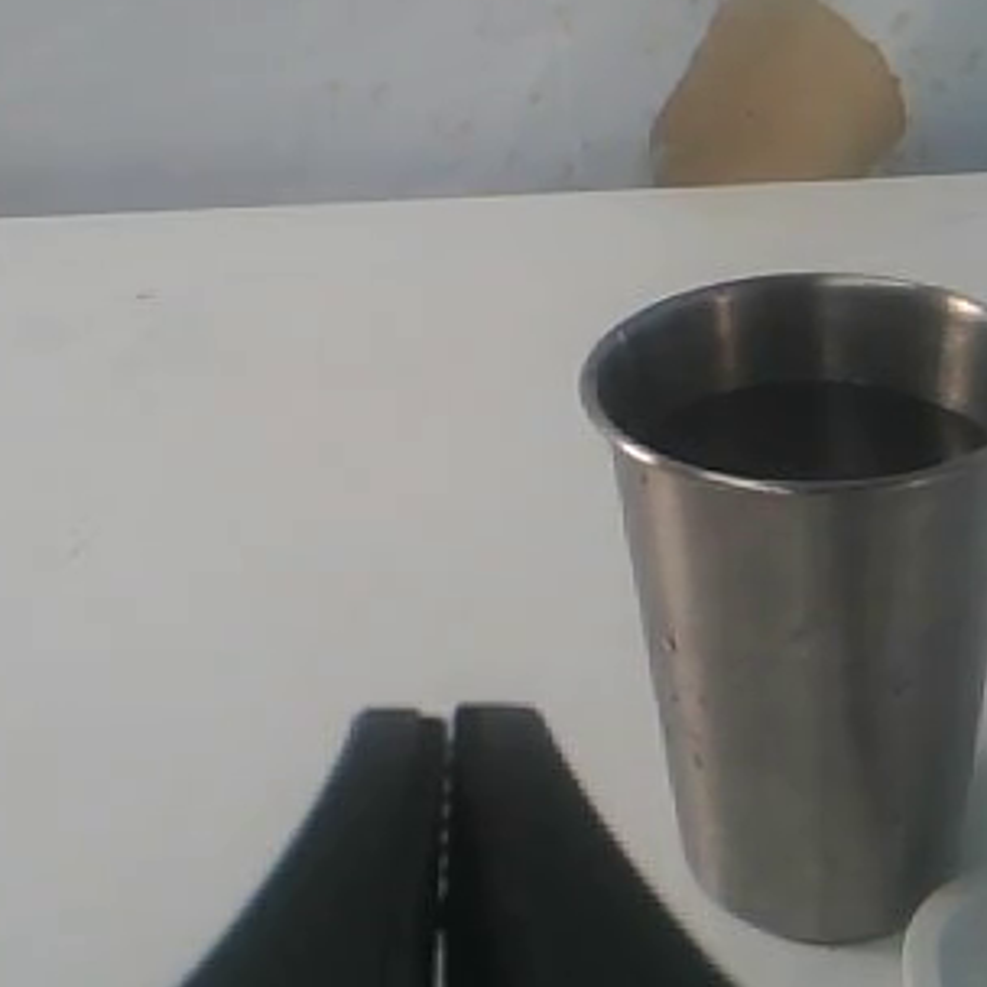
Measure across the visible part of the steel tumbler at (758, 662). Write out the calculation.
Real size ≈ 14.0 cm
Edges: (709, 892), (842, 276)
Size in the image = √((842 − 709)² + (892 − 276)²) = 630 px
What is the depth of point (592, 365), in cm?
32.4
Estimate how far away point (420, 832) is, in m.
0.10
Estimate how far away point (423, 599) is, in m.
0.47
